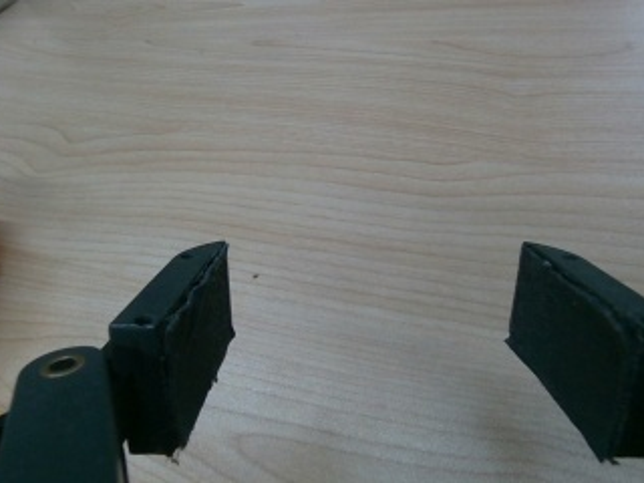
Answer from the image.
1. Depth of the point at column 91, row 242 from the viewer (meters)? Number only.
0.200
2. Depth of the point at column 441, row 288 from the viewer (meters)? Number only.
0.150
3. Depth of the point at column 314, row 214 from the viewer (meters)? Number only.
0.183
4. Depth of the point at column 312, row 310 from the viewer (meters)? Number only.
0.156
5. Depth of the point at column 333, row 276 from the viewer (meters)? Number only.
0.163
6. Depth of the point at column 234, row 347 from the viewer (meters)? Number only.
0.153
